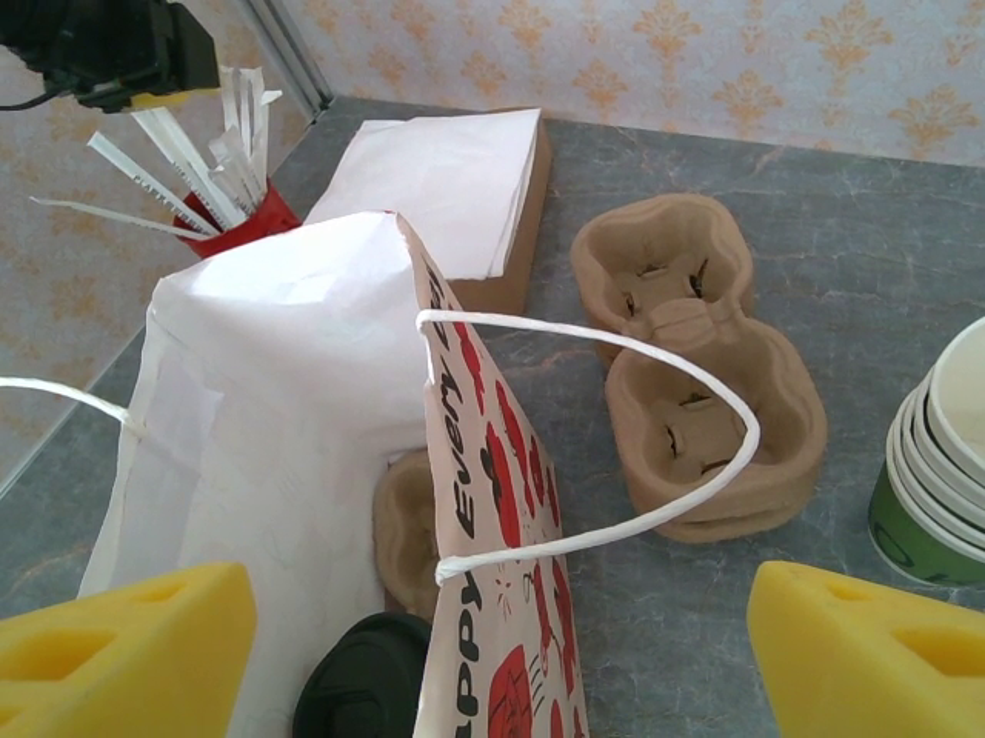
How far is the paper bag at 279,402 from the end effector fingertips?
24.4 cm
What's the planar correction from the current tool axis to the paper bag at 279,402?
11.3 cm to the left and 8.0 cm down
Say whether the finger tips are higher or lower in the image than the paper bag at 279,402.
lower
